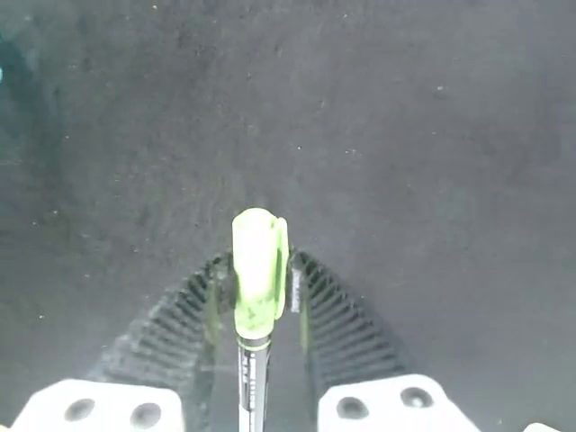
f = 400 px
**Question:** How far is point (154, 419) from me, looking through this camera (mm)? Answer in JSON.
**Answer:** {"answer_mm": 75}

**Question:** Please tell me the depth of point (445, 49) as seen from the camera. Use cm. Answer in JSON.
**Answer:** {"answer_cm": 19.5}

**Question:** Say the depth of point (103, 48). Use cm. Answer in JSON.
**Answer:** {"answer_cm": 19.7}

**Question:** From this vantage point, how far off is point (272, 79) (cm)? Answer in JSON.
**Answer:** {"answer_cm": 20.0}

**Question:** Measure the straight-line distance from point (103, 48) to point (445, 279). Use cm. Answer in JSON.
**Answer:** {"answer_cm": 21.8}

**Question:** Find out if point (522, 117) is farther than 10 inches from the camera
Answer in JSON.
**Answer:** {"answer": false}

